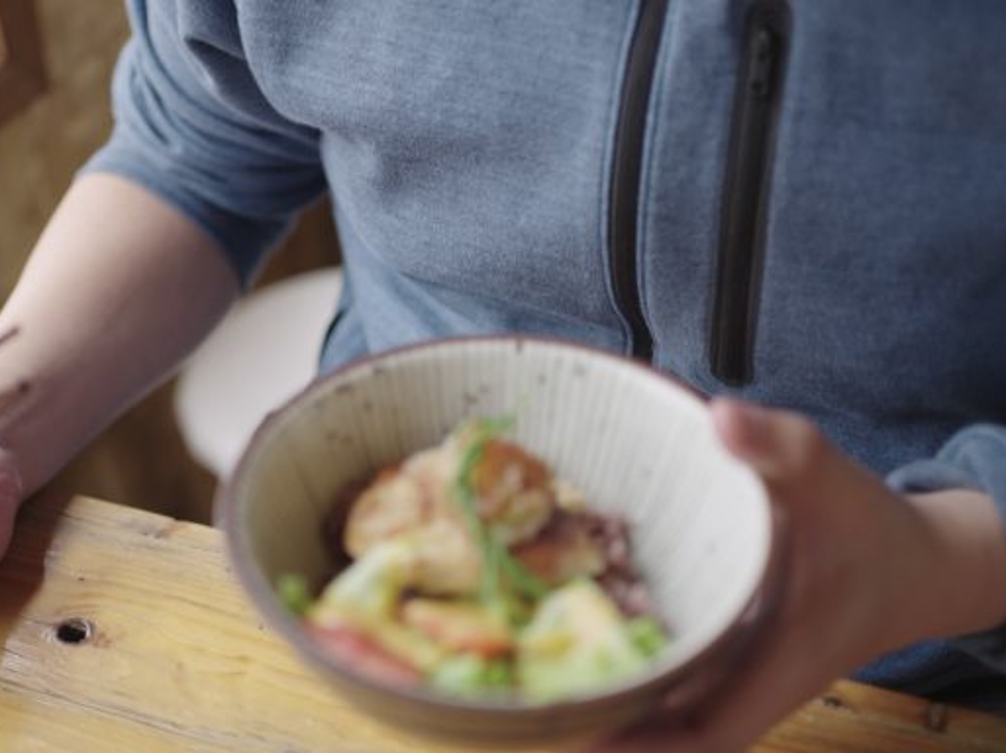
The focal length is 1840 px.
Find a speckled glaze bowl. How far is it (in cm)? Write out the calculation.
Pixel: (583, 448)
Opposite edges: (242, 459), (775, 557)
Span in pixels = √((775 - 242)² + (557 - 459)²) = 542 px
Physical span ≈ 17.4 cm
Distance = focal length × physical span / span in pixels = 1840 × 17.4 / 542 = 59.1 cm
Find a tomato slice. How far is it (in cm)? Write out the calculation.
Pixel: (365, 655)
Opposite edges: (306, 626), (420, 683)
Span in pixels = √((420 - 306)² + (683 - 626)²) = 127 px
Physical span ≈ 3.7 cm
Distance = focal length × physical span / span in pixels = 1840 × 3.7 / 127 = 53.6 cm
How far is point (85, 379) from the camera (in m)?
0.880
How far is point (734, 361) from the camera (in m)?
0.752
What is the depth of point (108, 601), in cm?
74.0
